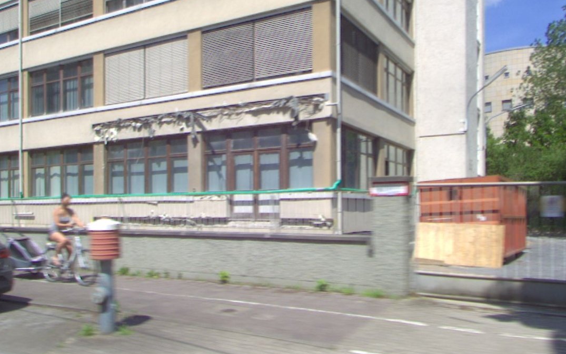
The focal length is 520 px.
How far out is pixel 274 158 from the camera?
813 inches

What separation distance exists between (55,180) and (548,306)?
81.2 feet

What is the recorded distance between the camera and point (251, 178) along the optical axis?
21097 mm

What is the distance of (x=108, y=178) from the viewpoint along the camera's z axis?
80.3ft

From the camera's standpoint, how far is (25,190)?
27.2 meters

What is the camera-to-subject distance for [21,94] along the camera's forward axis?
2733 centimetres

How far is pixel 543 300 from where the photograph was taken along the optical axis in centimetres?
779

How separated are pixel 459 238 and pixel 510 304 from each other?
28.2 feet

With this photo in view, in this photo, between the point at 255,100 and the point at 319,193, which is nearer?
the point at 319,193

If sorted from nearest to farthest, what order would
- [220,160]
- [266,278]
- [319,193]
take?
[266,278] → [319,193] → [220,160]

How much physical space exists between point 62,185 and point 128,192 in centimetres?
446

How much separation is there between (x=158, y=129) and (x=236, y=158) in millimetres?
4068

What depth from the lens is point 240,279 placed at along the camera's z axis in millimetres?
9826

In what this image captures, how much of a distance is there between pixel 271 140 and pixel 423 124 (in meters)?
11.9

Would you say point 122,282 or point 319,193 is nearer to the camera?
point 122,282

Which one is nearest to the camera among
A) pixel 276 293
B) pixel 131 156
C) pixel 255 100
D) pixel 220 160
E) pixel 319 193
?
pixel 276 293

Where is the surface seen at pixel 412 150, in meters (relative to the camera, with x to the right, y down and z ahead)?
(7.12, -1.38, 29.31)

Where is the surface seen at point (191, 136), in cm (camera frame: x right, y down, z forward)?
(-394, -164, 2197)

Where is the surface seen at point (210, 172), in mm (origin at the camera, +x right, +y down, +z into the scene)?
(-3131, -192, 22064)

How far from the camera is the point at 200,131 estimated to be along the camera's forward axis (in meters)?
21.8

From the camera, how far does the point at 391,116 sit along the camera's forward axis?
25.5 m

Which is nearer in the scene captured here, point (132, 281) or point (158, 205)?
point (132, 281)

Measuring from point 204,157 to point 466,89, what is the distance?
1501 centimetres
